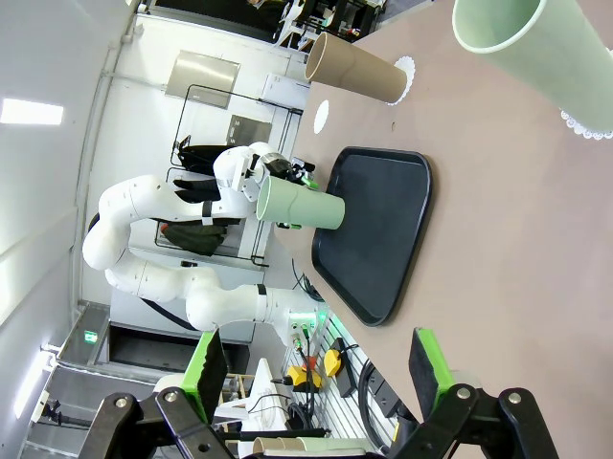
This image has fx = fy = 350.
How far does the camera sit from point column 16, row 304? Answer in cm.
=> The camera is 217.2cm from point column 16, row 304.
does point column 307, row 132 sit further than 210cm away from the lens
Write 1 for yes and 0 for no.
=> 0
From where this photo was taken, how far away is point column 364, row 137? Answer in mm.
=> The camera is 649mm from point column 364, row 137.
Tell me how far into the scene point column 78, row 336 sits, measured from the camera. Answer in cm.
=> Maybe 379.6cm.
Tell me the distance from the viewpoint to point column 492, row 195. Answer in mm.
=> It's about 339mm away.
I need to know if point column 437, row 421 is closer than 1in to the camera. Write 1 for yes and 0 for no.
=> 0
